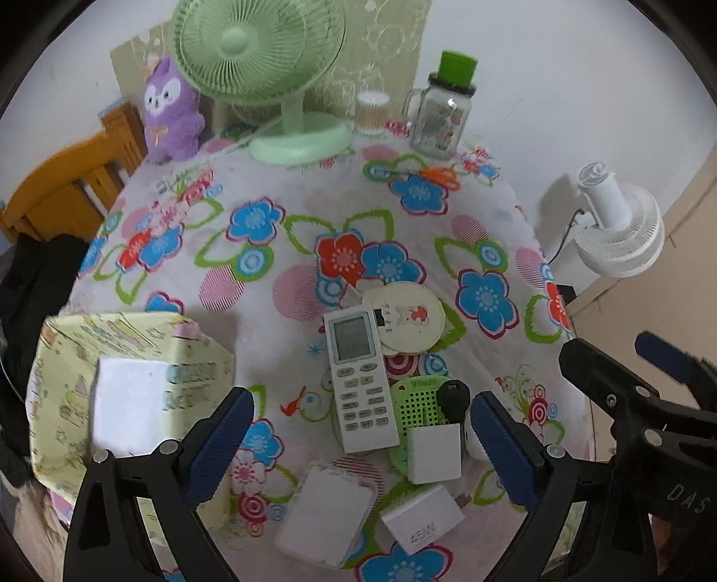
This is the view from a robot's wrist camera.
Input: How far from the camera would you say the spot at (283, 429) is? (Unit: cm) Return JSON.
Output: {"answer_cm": 21.1}
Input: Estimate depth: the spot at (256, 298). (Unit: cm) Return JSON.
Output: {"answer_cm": 26.0}
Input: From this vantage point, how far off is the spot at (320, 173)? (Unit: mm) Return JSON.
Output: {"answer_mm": 349}
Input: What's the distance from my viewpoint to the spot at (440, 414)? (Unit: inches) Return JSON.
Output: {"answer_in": 8.6}
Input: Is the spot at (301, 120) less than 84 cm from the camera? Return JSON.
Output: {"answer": true}
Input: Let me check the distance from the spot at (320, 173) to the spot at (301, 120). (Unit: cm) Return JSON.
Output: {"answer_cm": 11.3}
